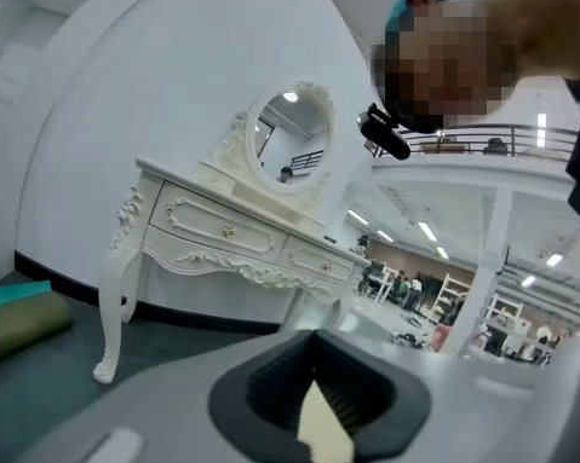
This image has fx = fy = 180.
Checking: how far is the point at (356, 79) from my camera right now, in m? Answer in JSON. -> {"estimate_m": 1.075}
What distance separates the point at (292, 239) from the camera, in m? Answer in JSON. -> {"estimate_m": 0.624}
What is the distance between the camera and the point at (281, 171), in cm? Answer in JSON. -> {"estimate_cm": 100.3}
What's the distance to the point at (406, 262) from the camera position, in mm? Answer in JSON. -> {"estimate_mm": 5841}
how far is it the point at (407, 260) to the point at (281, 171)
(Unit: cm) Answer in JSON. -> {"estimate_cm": 661.8}
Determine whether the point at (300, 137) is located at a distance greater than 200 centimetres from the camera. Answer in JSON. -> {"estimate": false}
